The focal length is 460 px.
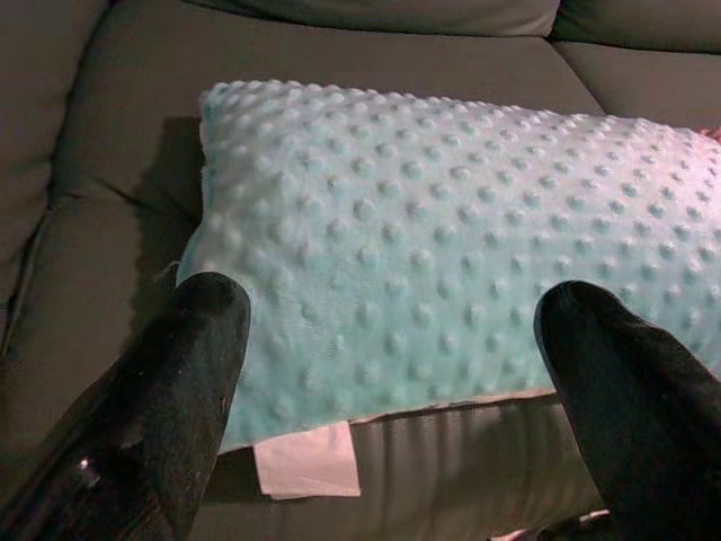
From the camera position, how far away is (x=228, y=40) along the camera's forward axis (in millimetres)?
411

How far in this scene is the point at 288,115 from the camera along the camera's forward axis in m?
0.253

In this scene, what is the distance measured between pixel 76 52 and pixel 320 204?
0.929 feet

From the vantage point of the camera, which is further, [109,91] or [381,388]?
[109,91]

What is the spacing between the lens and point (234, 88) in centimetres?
28.8

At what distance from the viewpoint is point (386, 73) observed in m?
0.432

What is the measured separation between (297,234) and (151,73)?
0.843 ft

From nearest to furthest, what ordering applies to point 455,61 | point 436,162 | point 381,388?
point 381,388 < point 436,162 < point 455,61

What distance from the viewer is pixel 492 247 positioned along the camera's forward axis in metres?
0.225

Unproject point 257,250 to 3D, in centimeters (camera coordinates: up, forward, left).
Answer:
(1.1, 21.2, 5.2)

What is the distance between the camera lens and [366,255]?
0.209 m

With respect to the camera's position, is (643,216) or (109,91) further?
(109,91)

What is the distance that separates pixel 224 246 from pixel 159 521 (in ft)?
0.557

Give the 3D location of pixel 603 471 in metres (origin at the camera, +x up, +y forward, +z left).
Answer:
(-0.034, 0.077, -0.040)

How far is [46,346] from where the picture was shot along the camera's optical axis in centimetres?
23.3

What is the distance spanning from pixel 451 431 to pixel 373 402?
8.5cm

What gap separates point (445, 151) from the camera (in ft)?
0.819

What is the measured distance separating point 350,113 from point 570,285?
19.8 centimetres

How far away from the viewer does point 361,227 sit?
0.703 feet

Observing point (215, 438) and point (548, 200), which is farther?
point (548, 200)

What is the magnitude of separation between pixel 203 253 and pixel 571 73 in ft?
1.649

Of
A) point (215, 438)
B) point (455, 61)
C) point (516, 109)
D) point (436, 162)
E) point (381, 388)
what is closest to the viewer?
point (215, 438)

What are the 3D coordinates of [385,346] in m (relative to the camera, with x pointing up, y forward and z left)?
(-0.033, 0.204, -0.008)
